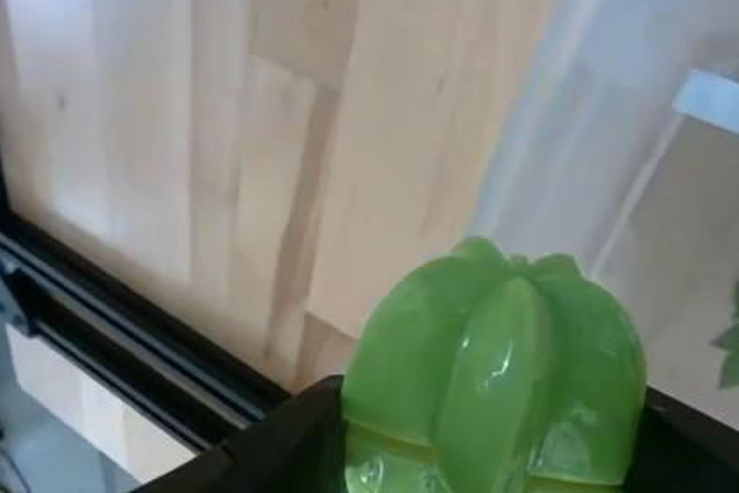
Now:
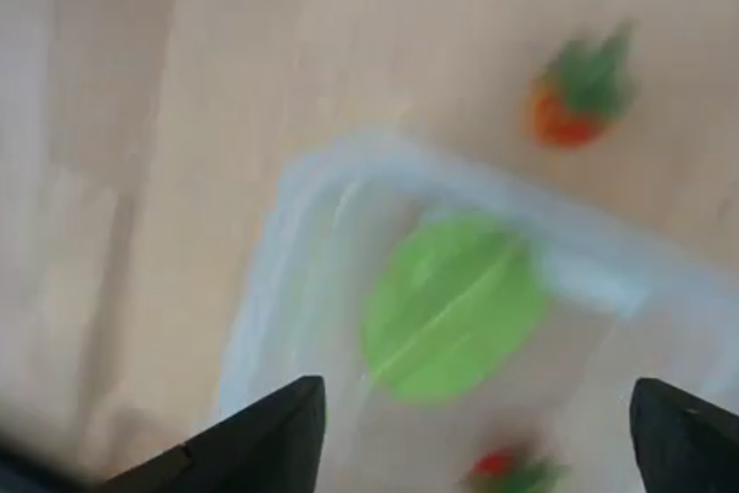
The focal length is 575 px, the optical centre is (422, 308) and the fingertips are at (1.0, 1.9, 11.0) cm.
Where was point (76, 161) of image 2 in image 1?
[277, 50]
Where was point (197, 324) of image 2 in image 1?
[389, 231]
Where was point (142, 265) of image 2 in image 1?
[337, 166]
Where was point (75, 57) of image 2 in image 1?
out of view
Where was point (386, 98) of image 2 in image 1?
out of view
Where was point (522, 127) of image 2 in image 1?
out of view
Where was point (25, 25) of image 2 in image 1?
out of view
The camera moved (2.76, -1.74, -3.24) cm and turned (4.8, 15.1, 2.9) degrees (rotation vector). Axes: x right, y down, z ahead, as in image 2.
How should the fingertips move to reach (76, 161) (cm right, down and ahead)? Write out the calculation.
Match in image 1: (277, 50)
Lens distortion: small
Without the rotation = (277, 50) rotated by (-4.8, -15.1, -2.9) degrees = (95, 93)
Disparity in y = 93 - 161 = -68 px
Pixels from centre = 93 - 308 = -215 px
Depth = (focal length × move down - pixels from centre × move ahead) / disparity = (575 × (-1.74) - (-215) × (-3.24)) / (-68) = (-1000.5 - 696.6) / (-68) = -1697.1 / (-68) = 25.0 cm
Right of the camera ≈ -15.2 cm
Down from the camera ≈ -6.5 cm
From the fingertips = (right, down, depth) - fingertips = (-15.2, -6.5, 25.0) - (1.0, 1.9, 11.0) = (-16.2, -8.4, 14.0) cm
Between the fingers? no
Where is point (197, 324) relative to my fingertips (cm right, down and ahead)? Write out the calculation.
Match in image 1: (389, 231)
Lens distortion: small
Without the rotation = (389, 231) rotated by (-4.8, -15.1, -2.9) degrees = (229, 283)
Disparity in y = 283 - 324 = -41 px
Pixels from centre = 283 - 308 = -25 px
Depth = (focal length × move down - pixels from centre × move ahead) / disparity = (575 × (-1.74) - (-25) × (-3.24)) / (-41) = (-1000.5 - 81) / (-41) = -1081.5 / (-41) = 26.4 cm
Right of the camera = (x - centre x) × depth / focal length = (197 - 422) × 26.4 / 575 = -10.3 cm
Down from the camera = (y - centre y) × depth / focal length = (324 - 308) × 26.4 / 575 = 0.7 cm
From the fingertips = (right, down, depth) - fingertips = (-10.3, 0.7, 26.4) - (1.0, 1.9, 11.0) = (-11.3, -1.2, 15.4) cm
Between the fingers? no
